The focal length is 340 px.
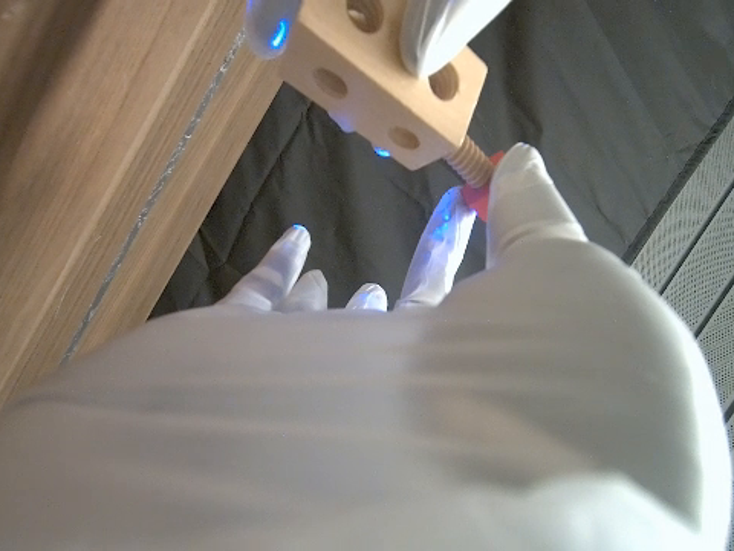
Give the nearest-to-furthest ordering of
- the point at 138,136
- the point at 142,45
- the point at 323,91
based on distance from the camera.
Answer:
the point at 323,91 < the point at 142,45 < the point at 138,136

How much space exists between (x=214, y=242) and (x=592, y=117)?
2.608 ft

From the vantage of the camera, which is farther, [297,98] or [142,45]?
[297,98]

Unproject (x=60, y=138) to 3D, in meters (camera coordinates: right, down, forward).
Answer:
(-0.158, -0.065, 0.177)

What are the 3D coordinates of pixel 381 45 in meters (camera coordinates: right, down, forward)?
(0.004, -0.053, 0.088)

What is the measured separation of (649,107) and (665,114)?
5.0 cm

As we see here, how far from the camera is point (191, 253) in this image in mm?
584

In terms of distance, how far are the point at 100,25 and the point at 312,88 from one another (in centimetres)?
14.0

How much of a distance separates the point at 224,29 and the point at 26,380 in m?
0.32

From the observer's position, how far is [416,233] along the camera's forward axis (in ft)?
2.20

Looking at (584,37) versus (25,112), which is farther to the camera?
(584,37)

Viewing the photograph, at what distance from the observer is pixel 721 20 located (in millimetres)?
754

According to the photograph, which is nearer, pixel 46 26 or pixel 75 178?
pixel 46 26

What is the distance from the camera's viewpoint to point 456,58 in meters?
0.09

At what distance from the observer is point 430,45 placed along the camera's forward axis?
0.09 meters

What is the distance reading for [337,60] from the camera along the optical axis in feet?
0.28

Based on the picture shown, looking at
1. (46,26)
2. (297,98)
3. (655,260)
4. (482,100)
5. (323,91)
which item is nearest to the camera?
(323,91)

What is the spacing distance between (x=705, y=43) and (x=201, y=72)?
104.0 centimetres

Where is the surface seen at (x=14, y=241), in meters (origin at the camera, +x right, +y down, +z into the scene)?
(-0.192, -0.017, 0.185)

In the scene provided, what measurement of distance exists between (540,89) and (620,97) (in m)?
0.20

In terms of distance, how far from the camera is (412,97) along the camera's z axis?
3.53 inches

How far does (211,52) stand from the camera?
0.922 feet

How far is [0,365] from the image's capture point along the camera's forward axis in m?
0.24
